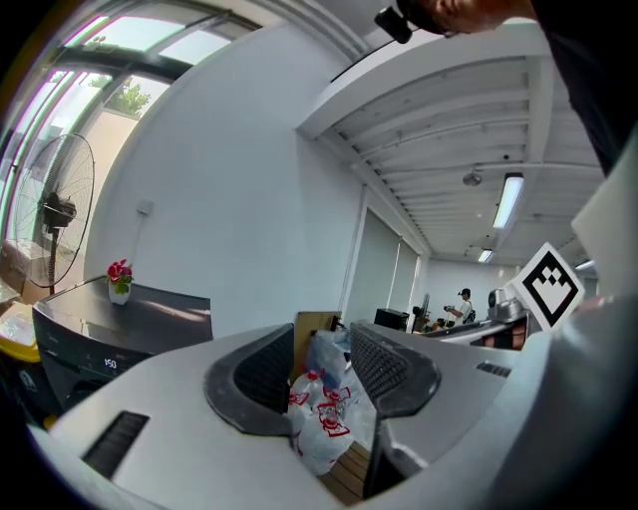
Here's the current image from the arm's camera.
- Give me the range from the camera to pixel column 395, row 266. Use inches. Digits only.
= 122.1
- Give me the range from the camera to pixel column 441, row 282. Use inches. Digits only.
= 162.7
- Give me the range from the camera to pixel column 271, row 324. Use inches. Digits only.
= 47.3
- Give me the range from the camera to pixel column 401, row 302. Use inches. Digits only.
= 140.0
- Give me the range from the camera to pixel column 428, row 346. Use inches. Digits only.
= 2.4
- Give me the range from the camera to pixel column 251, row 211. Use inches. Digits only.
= 41.5
